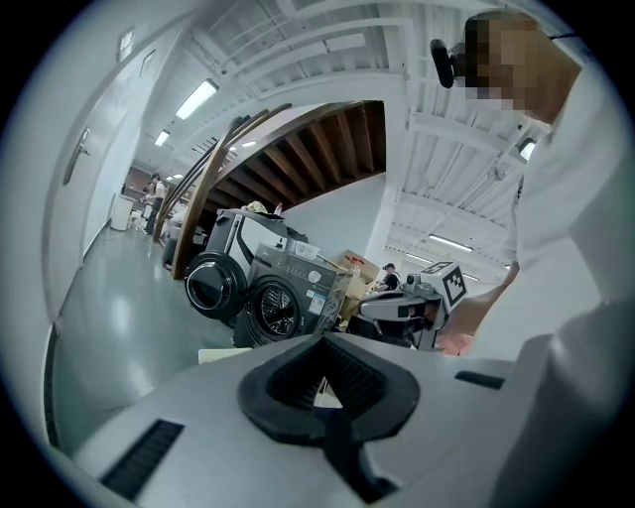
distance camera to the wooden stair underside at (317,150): 5.3 feet.
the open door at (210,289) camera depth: 2.7 feet.
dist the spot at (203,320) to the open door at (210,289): 1.9 feet.
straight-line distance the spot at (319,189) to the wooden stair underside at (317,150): 2.5 feet.
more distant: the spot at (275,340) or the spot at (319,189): The spot at (319,189).
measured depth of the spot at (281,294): 3.1 feet.
